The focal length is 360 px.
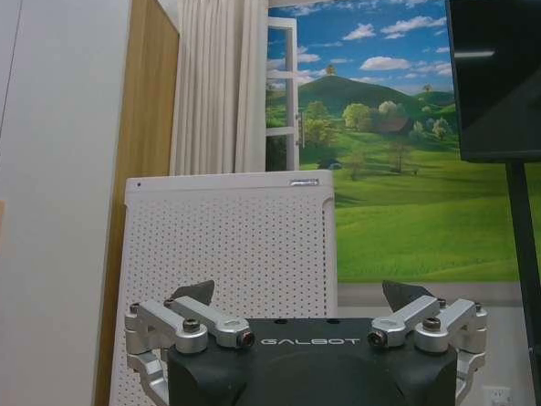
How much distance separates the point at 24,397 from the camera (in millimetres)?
925

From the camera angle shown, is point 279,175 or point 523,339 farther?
point 523,339

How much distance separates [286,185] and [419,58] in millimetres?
941

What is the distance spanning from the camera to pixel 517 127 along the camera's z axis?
1.06m

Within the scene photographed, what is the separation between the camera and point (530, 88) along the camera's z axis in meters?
1.07

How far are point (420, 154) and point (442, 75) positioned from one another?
339 millimetres

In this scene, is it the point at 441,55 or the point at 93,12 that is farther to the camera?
the point at 441,55

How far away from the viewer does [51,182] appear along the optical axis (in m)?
1.04

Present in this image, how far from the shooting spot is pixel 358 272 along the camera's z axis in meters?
1.31

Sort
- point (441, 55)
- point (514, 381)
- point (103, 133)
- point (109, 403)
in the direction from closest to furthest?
point (109, 403) < point (103, 133) < point (514, 381) < point (441, 55)

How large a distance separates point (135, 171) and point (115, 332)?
1.536 ft

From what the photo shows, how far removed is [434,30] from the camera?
4.703 ft

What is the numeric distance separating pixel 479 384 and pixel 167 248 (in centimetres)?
108.4

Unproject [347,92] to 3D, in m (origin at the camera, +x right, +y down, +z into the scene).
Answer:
(0.311, -0.450, 1.454)

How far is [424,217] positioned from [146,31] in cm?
117.1

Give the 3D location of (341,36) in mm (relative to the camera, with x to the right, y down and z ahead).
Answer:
(300, -702, 1506)

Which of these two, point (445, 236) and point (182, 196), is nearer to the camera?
point (182, 196)

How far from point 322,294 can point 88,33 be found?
1053 mm

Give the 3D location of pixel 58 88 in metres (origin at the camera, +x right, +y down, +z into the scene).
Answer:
(-0.644, -0.348, 1.106)

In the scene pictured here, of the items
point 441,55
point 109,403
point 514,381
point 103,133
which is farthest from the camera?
point 441,55

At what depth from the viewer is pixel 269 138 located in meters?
1.48

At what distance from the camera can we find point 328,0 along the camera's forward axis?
1.55 metres

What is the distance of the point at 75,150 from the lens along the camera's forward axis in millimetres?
1050
